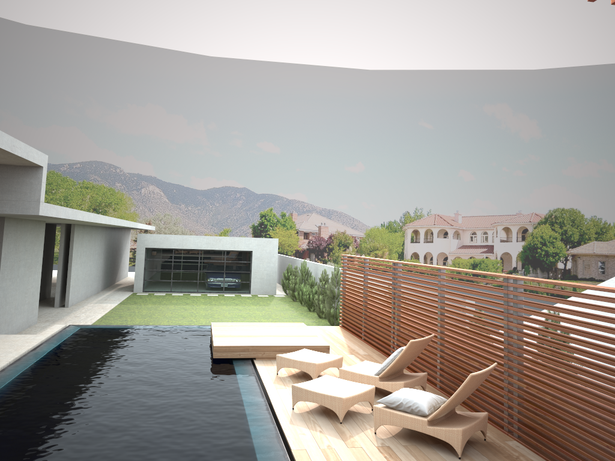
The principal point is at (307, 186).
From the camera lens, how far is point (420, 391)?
5.82 meters

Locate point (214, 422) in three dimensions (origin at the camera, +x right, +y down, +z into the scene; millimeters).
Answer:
(-1035, 2644, 5920)

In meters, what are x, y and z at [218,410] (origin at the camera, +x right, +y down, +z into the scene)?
(-1.06, 2.69, 6.36)

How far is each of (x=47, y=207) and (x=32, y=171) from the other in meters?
0.83

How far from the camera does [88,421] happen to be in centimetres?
582

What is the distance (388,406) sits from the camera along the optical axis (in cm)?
570

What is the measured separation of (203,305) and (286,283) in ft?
16.7

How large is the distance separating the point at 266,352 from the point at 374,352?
7.24 ft

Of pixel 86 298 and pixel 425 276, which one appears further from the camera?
pixel 86 298

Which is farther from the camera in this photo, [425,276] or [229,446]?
[425,276]

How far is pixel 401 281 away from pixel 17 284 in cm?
1000

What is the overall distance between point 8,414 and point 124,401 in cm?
124

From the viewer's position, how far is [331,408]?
611 centimetres

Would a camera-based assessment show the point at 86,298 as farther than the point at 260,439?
Yes

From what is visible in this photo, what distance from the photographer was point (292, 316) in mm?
18714

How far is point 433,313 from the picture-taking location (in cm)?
780

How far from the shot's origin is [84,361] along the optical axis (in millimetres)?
8513

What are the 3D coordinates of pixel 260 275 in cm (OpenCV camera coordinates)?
(-231, 442, 2630)

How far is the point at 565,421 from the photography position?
4.97 metres

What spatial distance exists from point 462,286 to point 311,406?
1501 inches

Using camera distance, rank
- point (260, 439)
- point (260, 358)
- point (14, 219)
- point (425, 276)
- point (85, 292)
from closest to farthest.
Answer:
point (260, 439) < point (425, 276) < point (260, 358) < point (14, 219) < point (85, 292)

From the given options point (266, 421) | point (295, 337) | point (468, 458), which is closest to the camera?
point (468, 458)

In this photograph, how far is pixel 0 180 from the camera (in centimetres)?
992
